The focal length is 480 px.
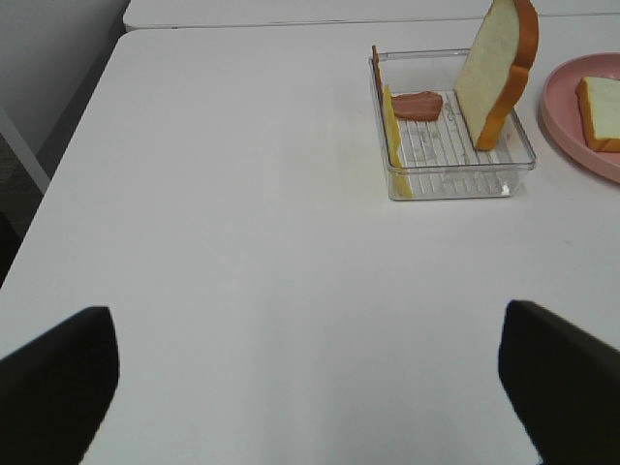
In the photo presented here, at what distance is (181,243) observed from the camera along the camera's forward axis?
443 millimetres

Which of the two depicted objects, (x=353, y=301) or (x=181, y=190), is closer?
(x=353, y=301)

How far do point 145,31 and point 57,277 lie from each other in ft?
1.362

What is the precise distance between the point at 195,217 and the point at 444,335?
250 mm

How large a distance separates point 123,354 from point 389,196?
276 millimetres

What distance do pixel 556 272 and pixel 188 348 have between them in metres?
0.312

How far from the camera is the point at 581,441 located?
0.298 feet

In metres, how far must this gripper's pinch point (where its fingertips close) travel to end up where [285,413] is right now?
0.247

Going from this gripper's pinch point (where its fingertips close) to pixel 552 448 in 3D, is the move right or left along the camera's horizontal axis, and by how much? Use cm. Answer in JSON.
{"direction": "right", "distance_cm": 5.1}

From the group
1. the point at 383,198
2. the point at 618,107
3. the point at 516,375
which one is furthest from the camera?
the point at 618,107

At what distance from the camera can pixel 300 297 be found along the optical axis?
1.319 ft

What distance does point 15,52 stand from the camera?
1.942ft

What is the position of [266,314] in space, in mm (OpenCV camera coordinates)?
(-34, 85, 393)

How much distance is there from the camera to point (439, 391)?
0.348m

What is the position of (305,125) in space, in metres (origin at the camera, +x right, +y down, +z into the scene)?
(-0.003, -0.099, 0.548)

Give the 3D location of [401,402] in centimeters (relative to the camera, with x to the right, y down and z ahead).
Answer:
(6.7, 13.6, 34.3)

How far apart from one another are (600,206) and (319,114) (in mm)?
303

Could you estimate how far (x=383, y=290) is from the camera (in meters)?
0.405

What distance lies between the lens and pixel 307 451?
12.75 inches

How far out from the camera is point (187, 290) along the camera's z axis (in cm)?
41.0

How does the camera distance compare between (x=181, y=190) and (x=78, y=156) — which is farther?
(x=78, y=156)

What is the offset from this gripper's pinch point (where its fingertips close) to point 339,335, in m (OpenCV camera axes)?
(0.025, 0.067, 0.258)

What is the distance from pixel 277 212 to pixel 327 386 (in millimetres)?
175

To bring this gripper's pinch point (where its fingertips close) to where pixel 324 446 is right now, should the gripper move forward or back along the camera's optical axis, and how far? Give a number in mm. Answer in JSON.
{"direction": "forward", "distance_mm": 205}

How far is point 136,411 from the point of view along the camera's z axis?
346 mm

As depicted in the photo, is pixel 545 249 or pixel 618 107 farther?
pixel 618 107

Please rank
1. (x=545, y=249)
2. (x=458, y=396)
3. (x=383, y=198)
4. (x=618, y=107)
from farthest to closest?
(x=618, y=107)
(x=383, y=198)
(x=545, y=249)
(x=458, y=396)
